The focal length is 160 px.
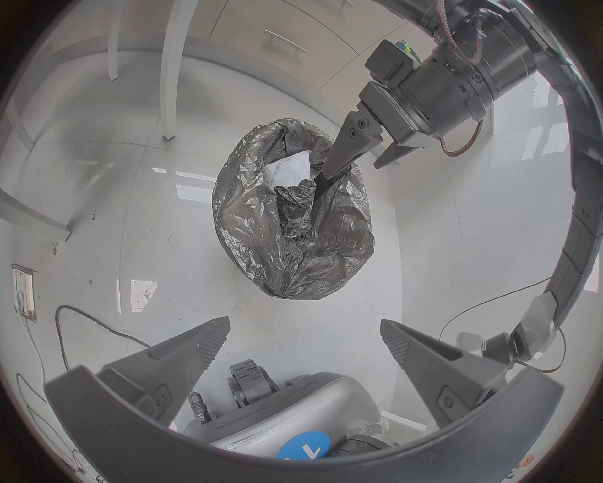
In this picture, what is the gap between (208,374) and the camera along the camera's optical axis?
285mm

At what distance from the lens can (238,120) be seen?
42.4 cm

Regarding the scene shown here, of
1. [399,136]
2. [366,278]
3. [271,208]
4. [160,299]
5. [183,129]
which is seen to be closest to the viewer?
[399,136]

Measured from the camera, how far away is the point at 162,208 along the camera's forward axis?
29.0 cm

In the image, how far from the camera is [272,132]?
0.187 metres

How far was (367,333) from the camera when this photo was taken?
2.100 feet

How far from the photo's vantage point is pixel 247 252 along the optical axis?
0.141 metres

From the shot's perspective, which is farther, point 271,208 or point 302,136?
point 302,136

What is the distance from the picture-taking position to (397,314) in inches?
33.36

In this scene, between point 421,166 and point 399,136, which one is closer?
point 399,136

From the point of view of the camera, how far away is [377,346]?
2.231ft

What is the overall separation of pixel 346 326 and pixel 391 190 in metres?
0.959

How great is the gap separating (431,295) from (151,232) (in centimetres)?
123.7

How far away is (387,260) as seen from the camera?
0.834m

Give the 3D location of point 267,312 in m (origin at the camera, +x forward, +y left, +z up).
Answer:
(0.403, 0.088, -0.183)

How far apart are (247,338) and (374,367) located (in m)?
0.704

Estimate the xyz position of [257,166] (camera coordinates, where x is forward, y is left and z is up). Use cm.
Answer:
(16.6, 4.8, 8.3)

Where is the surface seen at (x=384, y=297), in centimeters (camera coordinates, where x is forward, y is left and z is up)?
(76.5, -43.5, -28.7)

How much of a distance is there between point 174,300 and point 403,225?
1180 millimetres

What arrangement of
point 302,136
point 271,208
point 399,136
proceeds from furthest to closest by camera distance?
point 302,136 > point 271,208 > point 399,136

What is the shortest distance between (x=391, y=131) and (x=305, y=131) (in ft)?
0.577

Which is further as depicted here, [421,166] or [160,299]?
[421,166]

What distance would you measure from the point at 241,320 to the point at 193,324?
11.3 cm
